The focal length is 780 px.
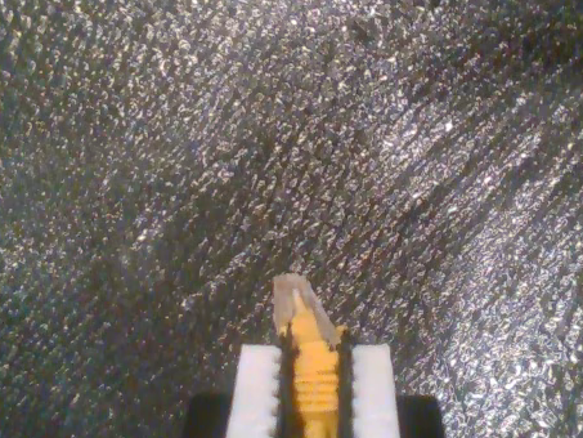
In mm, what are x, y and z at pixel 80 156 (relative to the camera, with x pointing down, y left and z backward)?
(-29, 98, -369)

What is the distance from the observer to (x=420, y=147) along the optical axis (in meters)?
0.356

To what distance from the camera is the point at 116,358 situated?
0.374 m

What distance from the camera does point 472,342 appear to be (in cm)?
35.7

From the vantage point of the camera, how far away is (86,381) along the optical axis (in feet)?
1.231

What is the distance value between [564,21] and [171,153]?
188 mm

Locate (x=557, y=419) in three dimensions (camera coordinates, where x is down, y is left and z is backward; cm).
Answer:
(9.1, -12.1, -35.5)

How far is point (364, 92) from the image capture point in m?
0.357

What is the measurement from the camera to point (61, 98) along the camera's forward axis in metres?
0.367

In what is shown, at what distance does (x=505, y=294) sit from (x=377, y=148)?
0.088 m

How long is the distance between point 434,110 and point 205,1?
11.6cm

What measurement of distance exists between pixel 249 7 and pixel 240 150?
0.065 meters

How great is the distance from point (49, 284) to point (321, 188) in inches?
5.31

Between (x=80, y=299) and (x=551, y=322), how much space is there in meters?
0.217

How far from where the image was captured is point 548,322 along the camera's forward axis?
0.353m

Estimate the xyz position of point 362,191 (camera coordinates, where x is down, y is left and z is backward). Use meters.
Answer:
(-0.013, -0.033, -0.359)

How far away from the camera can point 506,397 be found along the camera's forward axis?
0.356 metres

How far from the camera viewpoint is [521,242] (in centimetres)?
35.3
